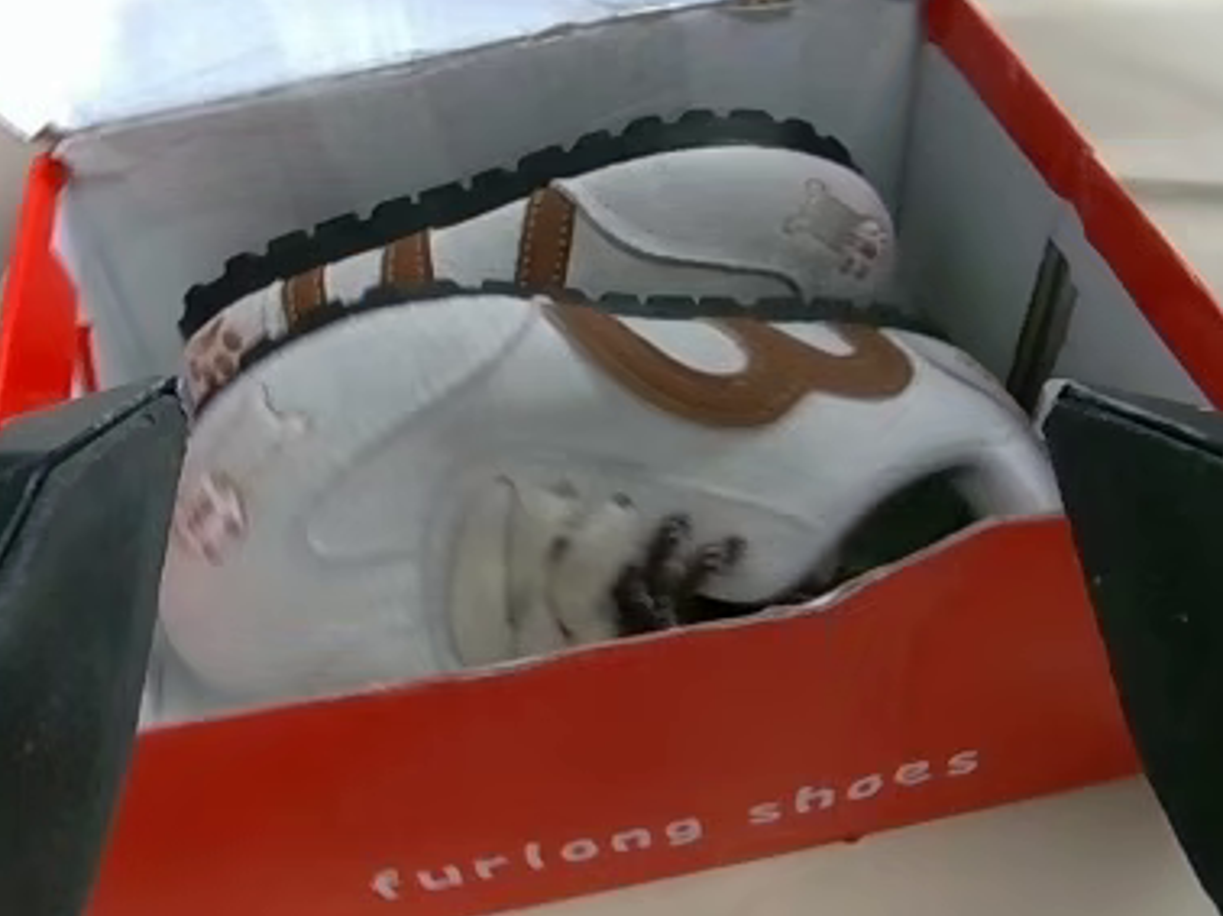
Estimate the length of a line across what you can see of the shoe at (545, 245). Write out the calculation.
Physical span ≈ 12.0 cm
Edge pixels: (188, 300), (878, 194)
Apparent span = √((878 - 188)² + (300 - 194)²) = 698 px
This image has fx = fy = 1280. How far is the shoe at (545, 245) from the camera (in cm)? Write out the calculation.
Distance = focal length · physical span / apparent span = 1280 · 12.0 / 698 = 22.0 cm
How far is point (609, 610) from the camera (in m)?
0.18
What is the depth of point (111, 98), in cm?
23.4
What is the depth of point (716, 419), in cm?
17.6
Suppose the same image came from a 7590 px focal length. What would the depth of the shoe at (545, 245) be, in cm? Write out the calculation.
Distance = focal length · physical span / apparent span = 7590 · 12.0 / 698 = 130.5 cm
